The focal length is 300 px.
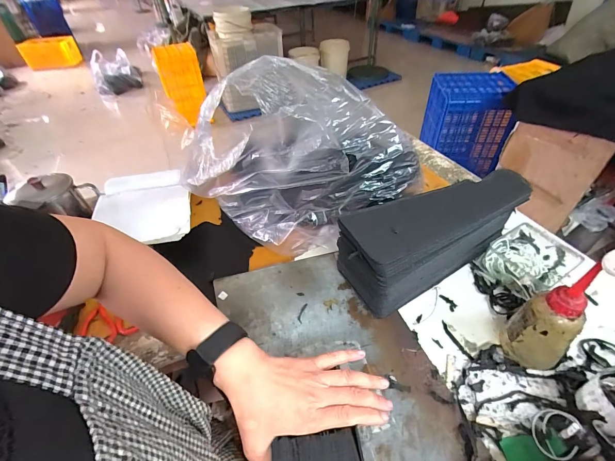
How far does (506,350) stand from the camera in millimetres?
407

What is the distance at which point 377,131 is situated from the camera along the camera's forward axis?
1.506ft

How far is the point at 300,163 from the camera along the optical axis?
19.64 inches

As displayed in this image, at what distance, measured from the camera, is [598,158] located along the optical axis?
3.857ft

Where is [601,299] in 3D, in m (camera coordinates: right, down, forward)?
(0.442, 0.104, 0.455)

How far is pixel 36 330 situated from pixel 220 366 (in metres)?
0.17

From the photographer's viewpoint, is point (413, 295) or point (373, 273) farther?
point (413, 295)

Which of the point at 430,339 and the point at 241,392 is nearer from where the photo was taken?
the point at 241,392

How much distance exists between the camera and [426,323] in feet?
1.45

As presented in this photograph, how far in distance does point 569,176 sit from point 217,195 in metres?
1.46

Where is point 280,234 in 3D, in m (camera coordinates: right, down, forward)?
(-0.050, 0.007, 0.569)

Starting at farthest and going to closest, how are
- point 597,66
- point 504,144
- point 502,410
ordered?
point 504,144
point 597,66
point 502,410

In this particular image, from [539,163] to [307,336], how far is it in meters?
1.47

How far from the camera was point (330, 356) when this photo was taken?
33.9 cm

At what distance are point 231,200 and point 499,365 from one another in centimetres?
53.9

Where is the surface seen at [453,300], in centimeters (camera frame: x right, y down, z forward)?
(22.6, 10.9, 46.8)

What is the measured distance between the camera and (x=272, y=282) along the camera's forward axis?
492 mm

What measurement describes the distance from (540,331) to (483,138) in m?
1.59

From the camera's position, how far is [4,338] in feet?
0.48

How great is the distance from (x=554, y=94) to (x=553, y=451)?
4.705 feet

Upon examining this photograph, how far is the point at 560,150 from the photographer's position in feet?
4.18

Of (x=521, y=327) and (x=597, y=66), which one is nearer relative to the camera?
(x=521, y=327)

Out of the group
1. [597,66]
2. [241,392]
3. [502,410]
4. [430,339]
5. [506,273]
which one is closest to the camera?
[241,392]
